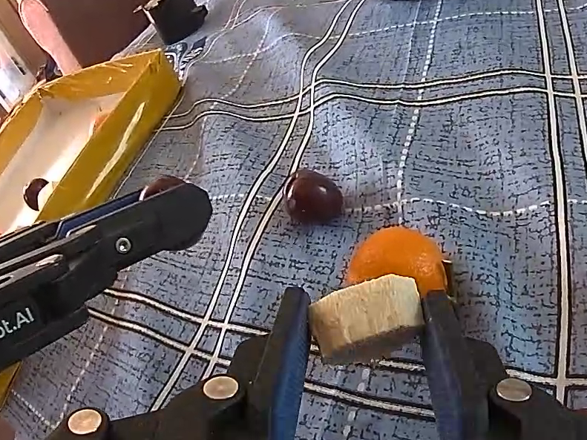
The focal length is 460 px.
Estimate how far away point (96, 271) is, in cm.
11.2
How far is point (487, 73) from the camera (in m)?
0.238
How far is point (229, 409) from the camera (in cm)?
7.3
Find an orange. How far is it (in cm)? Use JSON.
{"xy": [398, 258], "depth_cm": 14.8}
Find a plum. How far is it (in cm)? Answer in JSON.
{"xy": [312, 195], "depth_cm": 20.1}
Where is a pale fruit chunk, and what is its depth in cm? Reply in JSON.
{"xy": [366, 317], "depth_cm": 11.1}
